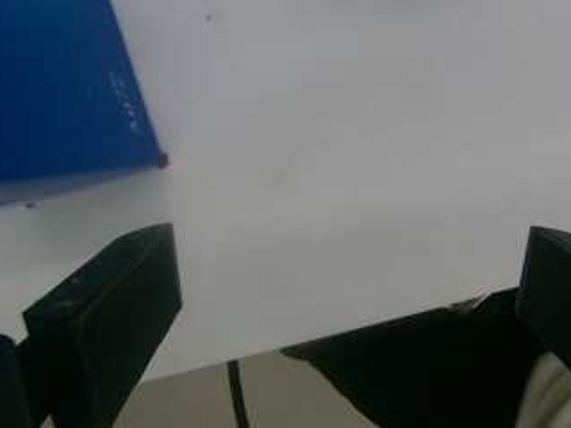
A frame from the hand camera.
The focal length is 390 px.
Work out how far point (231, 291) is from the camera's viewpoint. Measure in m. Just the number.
0.265
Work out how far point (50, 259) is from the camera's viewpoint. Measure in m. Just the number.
0.275
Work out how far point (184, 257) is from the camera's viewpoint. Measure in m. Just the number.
0.261
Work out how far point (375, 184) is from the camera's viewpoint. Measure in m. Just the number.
0.247
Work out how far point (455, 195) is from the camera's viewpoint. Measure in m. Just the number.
0.248
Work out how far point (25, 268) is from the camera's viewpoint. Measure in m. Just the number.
0.277
